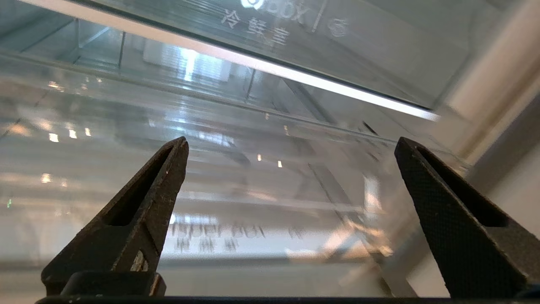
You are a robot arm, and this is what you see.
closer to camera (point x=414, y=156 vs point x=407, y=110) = Point x=414, y=156
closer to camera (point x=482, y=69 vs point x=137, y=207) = Point x=137, y=207
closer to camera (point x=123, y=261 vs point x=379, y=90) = Point x=123, y=261
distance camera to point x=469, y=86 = 27.1 cm
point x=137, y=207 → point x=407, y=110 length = 24.9 cm
